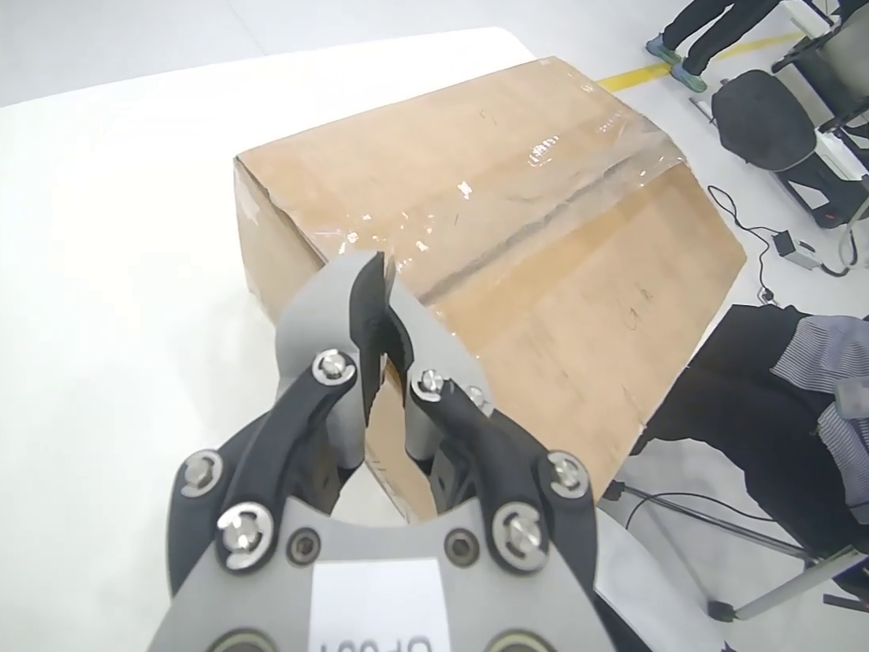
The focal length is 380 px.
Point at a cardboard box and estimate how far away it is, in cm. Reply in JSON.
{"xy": [531, 207], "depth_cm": 21.8}
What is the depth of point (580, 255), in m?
0.218
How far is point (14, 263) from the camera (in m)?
0.284
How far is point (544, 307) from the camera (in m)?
0.193
